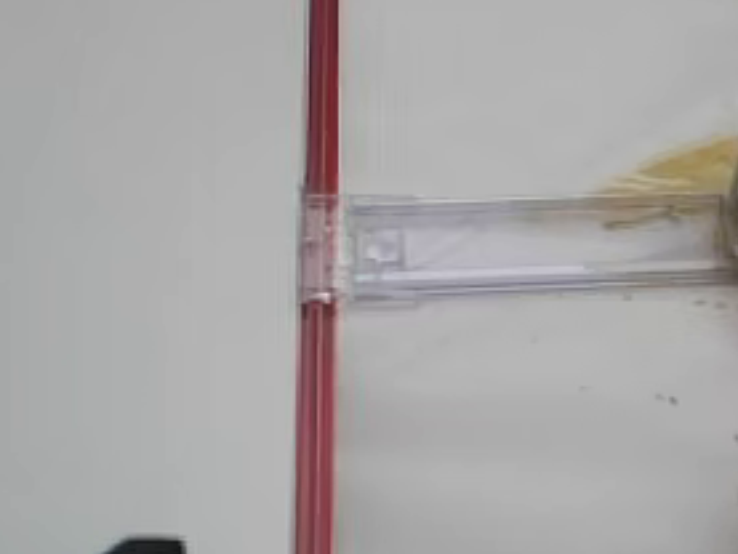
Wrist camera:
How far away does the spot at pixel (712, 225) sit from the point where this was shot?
40.7 cm
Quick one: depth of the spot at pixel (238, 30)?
47.1 cm
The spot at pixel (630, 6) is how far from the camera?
46.6 cm
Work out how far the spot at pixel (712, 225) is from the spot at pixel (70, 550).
21.5 cm
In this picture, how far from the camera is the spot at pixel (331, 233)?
41.6 cm
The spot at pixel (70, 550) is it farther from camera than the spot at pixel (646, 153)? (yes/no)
no
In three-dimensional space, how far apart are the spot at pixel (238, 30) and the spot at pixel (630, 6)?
14.0 cm
